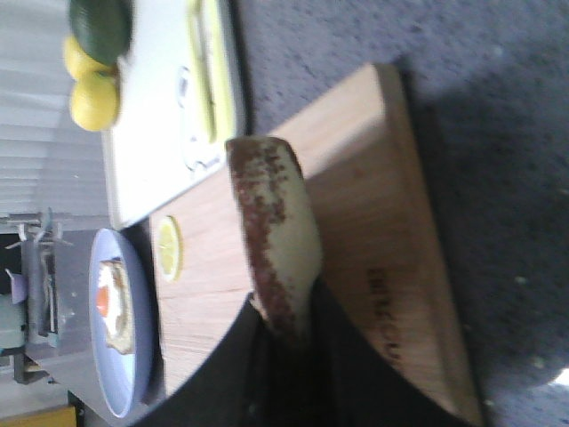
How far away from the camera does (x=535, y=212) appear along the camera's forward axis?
0.493ft

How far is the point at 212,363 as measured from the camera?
0.079 m

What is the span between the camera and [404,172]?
180 mm

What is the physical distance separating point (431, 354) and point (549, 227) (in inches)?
2.51

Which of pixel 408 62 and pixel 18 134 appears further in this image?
pixel 18 134

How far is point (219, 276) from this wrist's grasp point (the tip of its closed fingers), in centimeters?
21.6

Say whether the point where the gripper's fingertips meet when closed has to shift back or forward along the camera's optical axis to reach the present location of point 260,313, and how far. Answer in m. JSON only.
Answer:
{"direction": "back", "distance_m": 0.020}

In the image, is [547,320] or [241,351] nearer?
[241,351]

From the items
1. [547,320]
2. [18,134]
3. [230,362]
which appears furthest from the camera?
[18,134]

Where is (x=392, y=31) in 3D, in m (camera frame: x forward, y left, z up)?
(0.206, -0.052, 0.080)

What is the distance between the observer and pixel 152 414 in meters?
0.065

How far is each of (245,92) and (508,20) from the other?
0.195 meters

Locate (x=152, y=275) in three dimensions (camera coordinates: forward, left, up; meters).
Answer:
(0.502, 0.148, -0.082)

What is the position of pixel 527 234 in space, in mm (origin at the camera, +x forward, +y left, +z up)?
(152, -85, -11)

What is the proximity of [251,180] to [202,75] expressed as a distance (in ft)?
0.928

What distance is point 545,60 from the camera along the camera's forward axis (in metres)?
0.150

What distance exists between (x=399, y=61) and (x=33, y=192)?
168.8cm

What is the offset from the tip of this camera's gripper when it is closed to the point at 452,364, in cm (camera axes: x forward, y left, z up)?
(5.1, -6.2, -2.9)

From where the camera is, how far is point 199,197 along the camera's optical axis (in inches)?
13.89

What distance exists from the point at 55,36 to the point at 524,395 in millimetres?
838

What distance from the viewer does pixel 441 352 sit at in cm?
16.8

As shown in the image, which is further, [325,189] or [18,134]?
[18,134]

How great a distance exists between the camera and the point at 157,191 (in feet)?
1.579

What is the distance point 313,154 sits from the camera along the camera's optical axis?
0.758 ft

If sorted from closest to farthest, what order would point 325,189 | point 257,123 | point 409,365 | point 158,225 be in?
point 409,365, point 325,189, point 257,123, point 158,225

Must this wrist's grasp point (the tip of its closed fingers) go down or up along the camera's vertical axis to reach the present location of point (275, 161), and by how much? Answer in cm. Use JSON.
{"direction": "up", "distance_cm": 4.2}

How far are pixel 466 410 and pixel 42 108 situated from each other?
1078 mm
